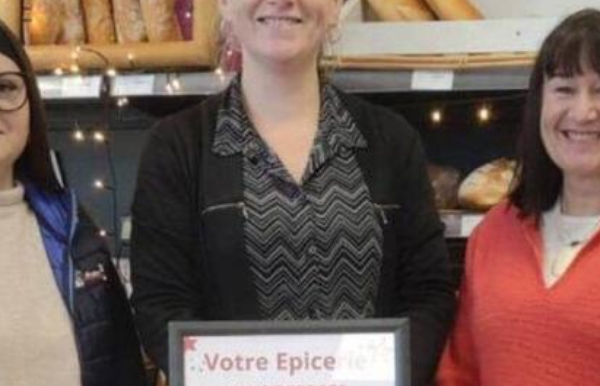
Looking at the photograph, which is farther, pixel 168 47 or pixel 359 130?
pixel 168 47

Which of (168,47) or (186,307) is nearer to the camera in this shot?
(186,307)

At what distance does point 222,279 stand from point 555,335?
0.45 m

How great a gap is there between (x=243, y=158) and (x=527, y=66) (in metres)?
0.76

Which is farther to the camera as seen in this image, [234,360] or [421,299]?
[421,299]

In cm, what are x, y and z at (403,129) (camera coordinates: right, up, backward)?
(15, 9, -153)

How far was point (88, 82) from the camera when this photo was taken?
2095 millimetres

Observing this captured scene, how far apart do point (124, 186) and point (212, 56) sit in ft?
2.20

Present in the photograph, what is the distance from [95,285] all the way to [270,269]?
0.80 ft

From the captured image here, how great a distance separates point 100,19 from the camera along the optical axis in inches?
86.2

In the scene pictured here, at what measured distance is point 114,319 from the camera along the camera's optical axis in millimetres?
1447

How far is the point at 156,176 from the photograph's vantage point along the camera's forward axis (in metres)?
1.44

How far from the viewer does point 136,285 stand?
1.43 metres

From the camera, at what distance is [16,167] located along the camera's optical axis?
1.46m

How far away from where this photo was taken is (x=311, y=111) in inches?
58.9

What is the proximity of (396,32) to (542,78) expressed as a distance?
23.7 inches

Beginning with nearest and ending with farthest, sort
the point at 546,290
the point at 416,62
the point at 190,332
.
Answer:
the point at 190,332 → the point at 546,290 → the point at 416,62

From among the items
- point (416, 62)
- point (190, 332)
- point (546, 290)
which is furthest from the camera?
point (416, 62)

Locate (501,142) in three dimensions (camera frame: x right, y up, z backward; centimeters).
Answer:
(48, 12, -247)

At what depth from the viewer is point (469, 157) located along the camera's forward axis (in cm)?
249

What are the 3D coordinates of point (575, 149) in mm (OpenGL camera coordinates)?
(378, 59, -1419)

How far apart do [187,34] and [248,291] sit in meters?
0.92

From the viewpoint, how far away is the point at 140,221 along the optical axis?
143 centimetres
